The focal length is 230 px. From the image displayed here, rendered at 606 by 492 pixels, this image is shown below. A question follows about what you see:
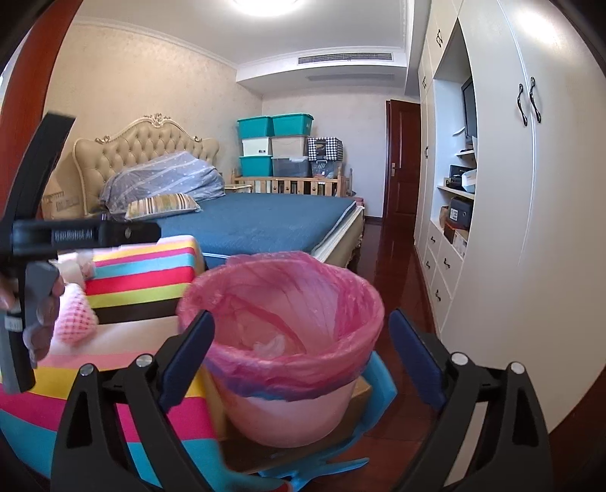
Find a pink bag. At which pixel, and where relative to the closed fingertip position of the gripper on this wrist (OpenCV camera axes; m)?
(280,303), offset (-0.036, 0.053, 0.244)

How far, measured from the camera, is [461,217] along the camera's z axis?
1.06 metres

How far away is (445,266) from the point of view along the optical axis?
1161 millimetres

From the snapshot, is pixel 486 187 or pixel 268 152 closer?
pixel 486 187

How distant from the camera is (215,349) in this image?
175 millimetres

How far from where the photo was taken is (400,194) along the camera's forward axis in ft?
11.26

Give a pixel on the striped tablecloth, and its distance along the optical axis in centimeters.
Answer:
(152, 280), 33.5 centimeters

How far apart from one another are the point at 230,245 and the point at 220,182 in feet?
5.66

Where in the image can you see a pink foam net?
(76, 322)

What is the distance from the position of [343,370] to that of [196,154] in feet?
10.11

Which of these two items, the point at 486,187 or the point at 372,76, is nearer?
the point at 486,187

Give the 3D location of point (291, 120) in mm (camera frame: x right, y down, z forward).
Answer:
(-153, -1859, 3046)

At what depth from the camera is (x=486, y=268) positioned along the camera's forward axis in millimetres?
629

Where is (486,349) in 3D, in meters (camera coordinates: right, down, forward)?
(0.569, 0.312, 0.502)

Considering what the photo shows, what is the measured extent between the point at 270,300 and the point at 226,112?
368.3 cm

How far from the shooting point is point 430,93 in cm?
152.8

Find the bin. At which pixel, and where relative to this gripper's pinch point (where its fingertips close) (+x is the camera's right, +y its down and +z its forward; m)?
(288,409), offset (-0.015, 0.123, 0.062)

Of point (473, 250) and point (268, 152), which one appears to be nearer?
point (473, 250)

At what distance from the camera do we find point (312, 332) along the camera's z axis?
0.34 metres

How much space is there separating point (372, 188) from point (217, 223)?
3194mm

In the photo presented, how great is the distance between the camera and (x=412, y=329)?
89mm
